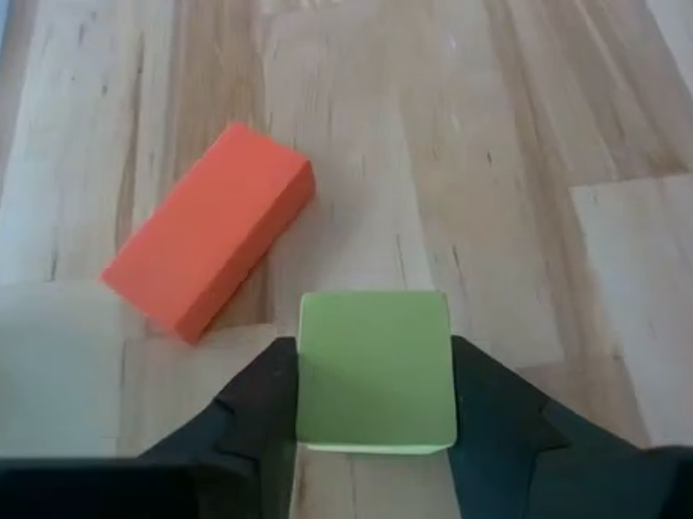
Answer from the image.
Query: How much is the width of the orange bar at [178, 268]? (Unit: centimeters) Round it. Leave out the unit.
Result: 3
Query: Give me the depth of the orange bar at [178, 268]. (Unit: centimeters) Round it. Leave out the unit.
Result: 13
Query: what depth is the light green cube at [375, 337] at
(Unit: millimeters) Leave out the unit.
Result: 97
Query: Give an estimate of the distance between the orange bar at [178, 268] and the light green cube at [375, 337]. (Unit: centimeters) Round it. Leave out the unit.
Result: 6
